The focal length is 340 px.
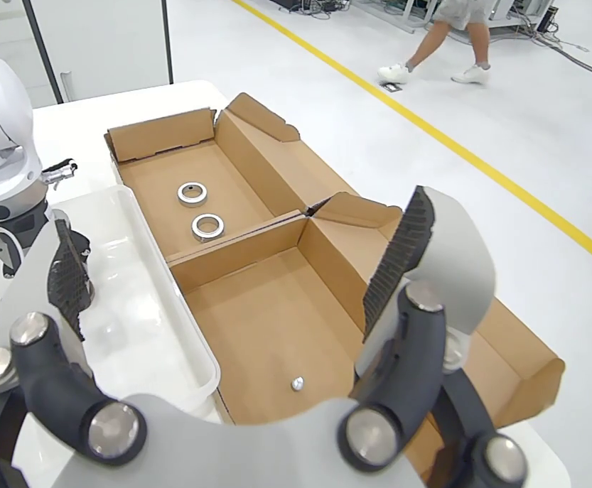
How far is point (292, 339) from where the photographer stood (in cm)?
45.8

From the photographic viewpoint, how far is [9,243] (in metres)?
0.291

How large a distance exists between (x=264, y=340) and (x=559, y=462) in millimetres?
371

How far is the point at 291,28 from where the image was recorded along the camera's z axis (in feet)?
9.472

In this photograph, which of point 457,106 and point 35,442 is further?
point 457,106

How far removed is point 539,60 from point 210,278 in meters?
4.000

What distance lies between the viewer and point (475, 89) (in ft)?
8.429

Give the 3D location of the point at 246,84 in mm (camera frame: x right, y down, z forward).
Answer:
(-340, -1072, 2183)

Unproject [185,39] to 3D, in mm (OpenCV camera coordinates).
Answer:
(-904, -1664, 2525)

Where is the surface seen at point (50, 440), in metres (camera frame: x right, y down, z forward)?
(-0.252, 0.205, 0.339)

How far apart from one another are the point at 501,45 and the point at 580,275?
2.784 metres

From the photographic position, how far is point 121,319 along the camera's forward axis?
43.0 centimetres

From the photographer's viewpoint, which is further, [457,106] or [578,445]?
[457,106]

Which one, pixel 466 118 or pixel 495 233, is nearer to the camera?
pixel 495 233

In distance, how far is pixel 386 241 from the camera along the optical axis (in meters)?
0.635

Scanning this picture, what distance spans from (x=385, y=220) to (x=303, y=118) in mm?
1527

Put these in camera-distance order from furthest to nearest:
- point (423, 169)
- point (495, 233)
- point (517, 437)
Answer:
point (423, 169)
point (495, 233)
point (517, 437)

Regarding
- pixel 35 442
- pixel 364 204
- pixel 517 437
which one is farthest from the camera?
pixel 364 204

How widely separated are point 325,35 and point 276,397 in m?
3.168

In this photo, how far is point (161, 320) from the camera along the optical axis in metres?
0.440

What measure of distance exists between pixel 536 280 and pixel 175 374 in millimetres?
1580

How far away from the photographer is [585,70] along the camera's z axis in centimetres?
315.3

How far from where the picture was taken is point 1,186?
0.263 metres
